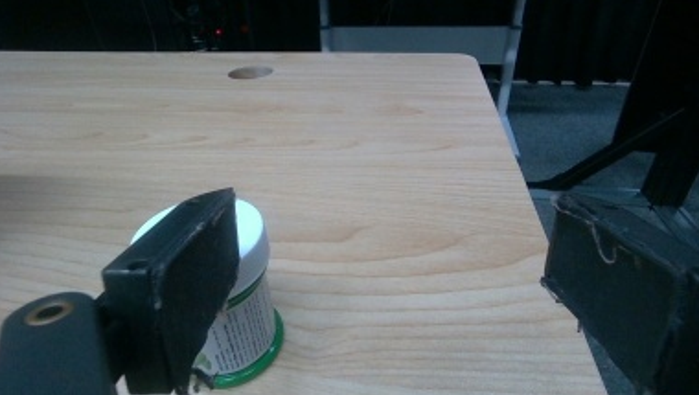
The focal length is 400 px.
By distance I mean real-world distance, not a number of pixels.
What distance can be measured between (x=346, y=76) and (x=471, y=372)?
0.345m

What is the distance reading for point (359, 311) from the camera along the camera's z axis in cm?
16.7

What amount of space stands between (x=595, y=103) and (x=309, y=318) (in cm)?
219.4

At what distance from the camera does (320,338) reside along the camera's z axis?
6.16 inches

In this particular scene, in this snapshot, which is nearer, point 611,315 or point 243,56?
point 611,315

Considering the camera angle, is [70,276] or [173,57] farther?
[173,57]

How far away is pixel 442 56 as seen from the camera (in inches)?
19.01

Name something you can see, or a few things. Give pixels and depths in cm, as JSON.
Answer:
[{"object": "jar", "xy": [243, 305], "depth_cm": 12.8}]

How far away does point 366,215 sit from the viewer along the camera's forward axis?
0.727 ft

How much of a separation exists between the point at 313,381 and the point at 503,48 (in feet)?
5.221

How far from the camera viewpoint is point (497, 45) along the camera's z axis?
1477 mm

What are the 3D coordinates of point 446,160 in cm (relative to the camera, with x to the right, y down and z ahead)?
(6.5, -2.5, 26.9)

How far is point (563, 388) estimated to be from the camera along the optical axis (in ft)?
0.449

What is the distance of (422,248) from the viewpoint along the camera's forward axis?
19.8 cm

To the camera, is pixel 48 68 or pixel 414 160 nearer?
pixel 414 160

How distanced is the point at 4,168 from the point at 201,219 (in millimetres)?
291

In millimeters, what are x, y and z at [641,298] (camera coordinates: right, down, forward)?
(51, 18, 69)

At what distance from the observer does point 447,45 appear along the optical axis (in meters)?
1.487
